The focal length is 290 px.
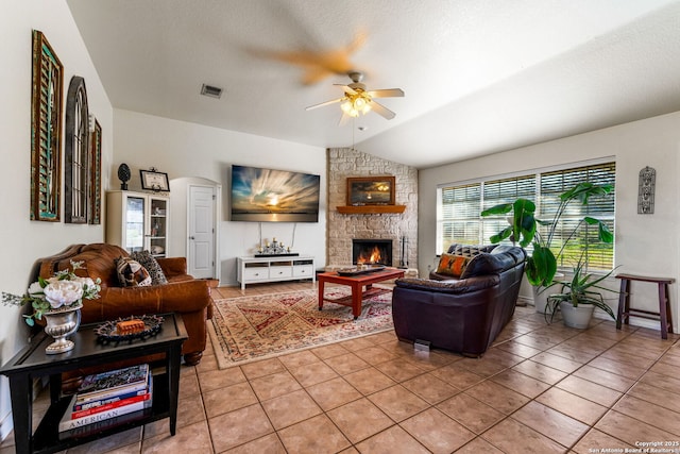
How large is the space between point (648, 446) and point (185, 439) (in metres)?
2.48

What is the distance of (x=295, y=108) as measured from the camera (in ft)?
14.5

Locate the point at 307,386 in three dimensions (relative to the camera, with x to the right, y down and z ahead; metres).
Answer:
(-0.23, 1.15, 2.12)

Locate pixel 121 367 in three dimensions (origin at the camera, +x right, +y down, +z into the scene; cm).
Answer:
(-151, 97, 204)

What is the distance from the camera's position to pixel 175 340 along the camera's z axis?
1.59 m

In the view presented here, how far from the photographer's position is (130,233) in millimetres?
4082

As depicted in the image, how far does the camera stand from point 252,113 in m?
4.61

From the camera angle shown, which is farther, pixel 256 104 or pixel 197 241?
pixel 197 241

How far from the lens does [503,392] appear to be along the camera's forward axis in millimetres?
2053

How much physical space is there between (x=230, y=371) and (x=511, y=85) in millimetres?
4140

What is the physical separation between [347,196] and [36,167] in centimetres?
494

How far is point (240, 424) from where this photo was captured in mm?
1707

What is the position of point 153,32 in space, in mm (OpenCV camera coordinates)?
(-1769, -1845, 2791)

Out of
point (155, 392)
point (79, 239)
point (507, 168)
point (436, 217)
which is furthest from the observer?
point (436, 217)

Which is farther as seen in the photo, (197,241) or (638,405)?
(197,241)

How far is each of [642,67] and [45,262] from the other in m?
5.20

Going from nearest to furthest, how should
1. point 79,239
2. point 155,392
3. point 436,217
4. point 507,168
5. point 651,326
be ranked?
point 155,392 < point 79,239 < point 651,326 < point 507,168 < point 436,217

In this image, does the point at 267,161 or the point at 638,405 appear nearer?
the point at 638,405

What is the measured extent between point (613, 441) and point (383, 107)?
127 inches

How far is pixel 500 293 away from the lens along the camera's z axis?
2736mm

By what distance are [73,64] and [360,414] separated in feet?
12.1

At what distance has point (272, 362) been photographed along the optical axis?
250 cm

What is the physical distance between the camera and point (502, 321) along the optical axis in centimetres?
313
